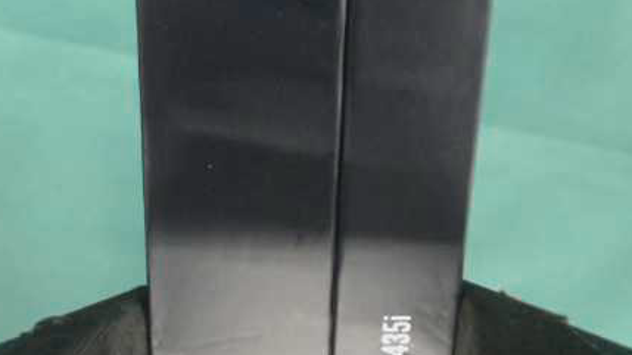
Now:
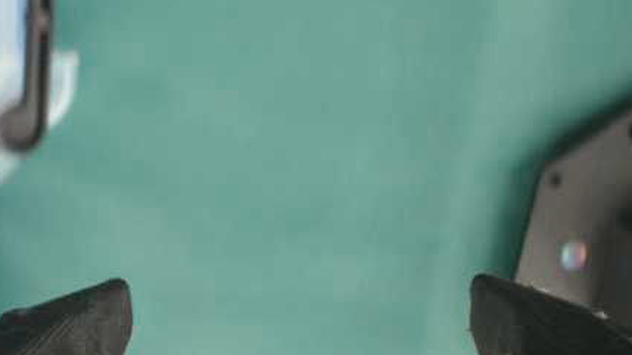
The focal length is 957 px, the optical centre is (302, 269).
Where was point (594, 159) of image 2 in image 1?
out of view
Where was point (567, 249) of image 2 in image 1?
out of view
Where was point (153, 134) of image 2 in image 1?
out of view
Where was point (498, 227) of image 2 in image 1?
out of view
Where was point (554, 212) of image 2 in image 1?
out of view
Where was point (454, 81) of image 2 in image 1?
out of view
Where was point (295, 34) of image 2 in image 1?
out of view
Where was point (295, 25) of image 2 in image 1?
out of view
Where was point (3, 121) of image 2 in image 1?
out of view
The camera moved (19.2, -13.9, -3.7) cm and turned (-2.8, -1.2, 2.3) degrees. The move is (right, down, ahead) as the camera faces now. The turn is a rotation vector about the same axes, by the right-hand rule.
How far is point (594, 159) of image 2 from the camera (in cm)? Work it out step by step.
Same point in image 1: out of view, so can't triangulate
Estimated depth ≈ 41.9 cm
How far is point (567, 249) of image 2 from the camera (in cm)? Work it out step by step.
Same point in image 1: out of view, so can't triangulate
Estimated depth ≈ 43.7 cm
